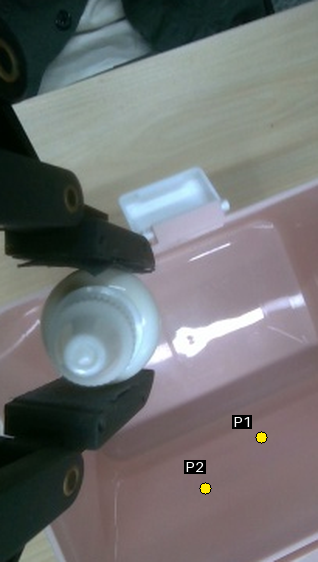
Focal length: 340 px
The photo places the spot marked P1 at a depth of 0.244 meters.
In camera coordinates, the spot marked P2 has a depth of 0.215 meters.
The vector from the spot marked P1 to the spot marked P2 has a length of 0.057 meters.
